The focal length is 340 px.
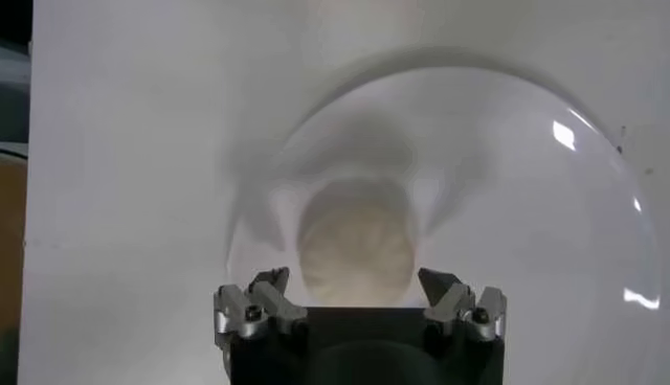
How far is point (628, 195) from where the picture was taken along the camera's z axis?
25.3cm

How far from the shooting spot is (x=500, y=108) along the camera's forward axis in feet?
0.81

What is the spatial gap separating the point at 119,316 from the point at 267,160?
15.4 cm

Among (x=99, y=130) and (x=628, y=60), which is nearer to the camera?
(x=99, y=130)

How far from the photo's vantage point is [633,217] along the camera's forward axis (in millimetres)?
255

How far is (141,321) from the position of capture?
0.25 m

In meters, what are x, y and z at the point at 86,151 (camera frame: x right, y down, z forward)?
(-0.178, -0.030, 0.240)

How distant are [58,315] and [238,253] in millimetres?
142

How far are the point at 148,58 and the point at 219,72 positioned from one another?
5.0 centimetres

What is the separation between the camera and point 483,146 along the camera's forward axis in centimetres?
25.3

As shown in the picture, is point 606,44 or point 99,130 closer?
point 99,130

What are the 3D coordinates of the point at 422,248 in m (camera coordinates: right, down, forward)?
(0.062, 0.040, 0.254)

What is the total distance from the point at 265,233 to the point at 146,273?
96 millimetres

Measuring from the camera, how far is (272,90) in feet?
0.82

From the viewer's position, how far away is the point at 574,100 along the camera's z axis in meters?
0.27

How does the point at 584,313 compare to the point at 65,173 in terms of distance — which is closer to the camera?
the point at 65,173

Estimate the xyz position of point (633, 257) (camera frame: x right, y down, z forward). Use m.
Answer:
(0.224, 0.048, 0.257)

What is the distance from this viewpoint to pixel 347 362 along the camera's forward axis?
0.13 meters

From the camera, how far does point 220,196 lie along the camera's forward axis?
9.76 inches

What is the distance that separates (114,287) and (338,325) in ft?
0.61

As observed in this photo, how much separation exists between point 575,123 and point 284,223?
0.22 meters
